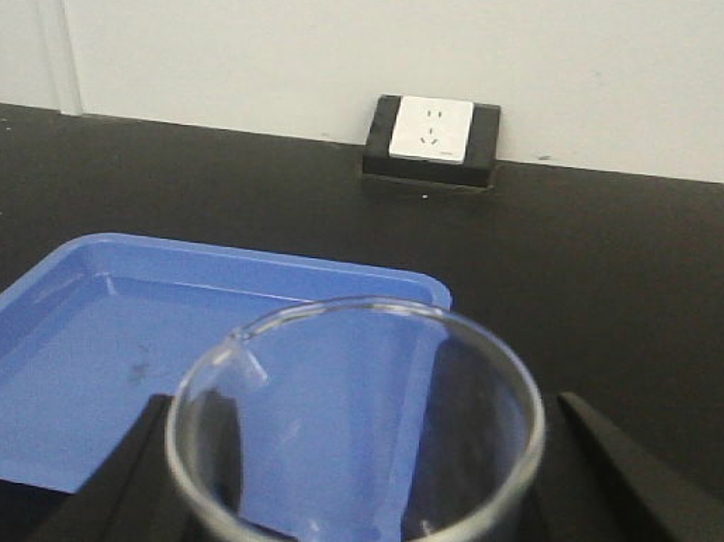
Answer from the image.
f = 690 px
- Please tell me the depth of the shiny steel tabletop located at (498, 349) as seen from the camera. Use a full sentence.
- I can't find the shiny steel tabletop in this picture.
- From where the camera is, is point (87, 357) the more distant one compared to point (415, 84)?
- No
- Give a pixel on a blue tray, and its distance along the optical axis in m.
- (82, 354), 0.506 m
